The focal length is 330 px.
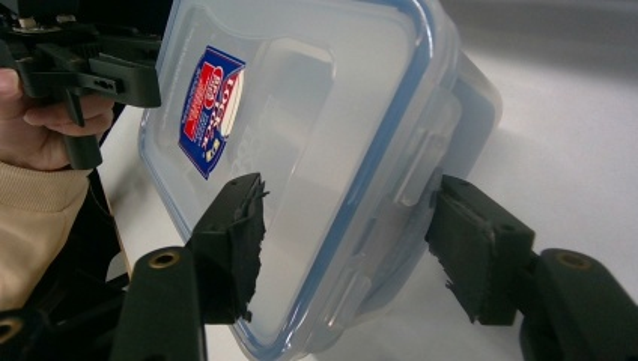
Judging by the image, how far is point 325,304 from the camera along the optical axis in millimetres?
88

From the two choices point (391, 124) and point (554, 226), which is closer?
point (391, 124)

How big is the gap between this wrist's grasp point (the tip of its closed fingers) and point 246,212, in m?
0.042

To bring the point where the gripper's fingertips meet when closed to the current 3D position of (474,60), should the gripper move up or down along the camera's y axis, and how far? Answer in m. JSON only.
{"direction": "up", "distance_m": 0.066}

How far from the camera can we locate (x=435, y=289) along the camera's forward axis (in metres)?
0.142

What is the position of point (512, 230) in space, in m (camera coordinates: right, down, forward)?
(0.041, 0.011, 0.068)

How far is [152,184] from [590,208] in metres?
0.349

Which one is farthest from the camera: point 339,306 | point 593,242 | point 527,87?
point 527,87

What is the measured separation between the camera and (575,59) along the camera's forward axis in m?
0.134

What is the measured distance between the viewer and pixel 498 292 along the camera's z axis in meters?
0.071

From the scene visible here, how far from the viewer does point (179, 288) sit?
0.059 metres

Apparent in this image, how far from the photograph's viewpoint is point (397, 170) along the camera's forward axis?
0.079 meters

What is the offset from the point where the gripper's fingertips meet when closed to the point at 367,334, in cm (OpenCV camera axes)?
(1.5, 6.7, 4.2)

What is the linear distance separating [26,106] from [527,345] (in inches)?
12.50

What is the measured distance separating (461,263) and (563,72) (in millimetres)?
108

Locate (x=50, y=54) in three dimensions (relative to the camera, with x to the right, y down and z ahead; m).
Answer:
(-0.162, -0.076, 0.196)

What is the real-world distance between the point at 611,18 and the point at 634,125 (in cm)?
4.7

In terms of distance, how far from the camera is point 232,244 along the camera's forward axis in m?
0.070

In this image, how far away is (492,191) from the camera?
139 millimetres

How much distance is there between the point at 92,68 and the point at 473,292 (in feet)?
0.725

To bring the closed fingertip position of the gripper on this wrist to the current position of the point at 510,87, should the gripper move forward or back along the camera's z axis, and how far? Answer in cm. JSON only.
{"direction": "forward", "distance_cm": 3.4}

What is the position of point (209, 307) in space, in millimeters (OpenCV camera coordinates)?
(-25, 29, 74)

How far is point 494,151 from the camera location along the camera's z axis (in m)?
0.143

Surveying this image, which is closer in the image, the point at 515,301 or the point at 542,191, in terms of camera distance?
the point at 515,301

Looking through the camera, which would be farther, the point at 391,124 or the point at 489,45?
the point at 489,45

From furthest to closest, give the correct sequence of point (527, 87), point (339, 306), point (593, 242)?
point (527, 87) → point (593, 242) → point (339, 306)
